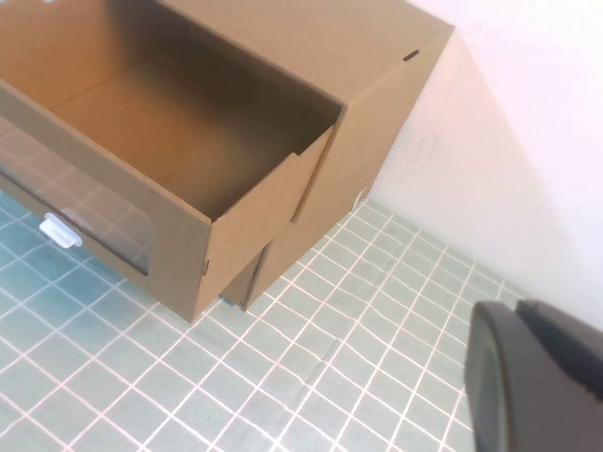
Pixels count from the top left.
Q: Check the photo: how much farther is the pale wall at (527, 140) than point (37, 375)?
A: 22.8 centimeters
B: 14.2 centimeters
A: A: 22.8 centimeters
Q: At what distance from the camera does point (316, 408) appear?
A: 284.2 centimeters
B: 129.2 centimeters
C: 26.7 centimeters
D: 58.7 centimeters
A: D: 58.7 centimeters
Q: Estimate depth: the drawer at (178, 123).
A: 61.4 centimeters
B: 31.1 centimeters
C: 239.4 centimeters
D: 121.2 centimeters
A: A: 61.4 centimeters
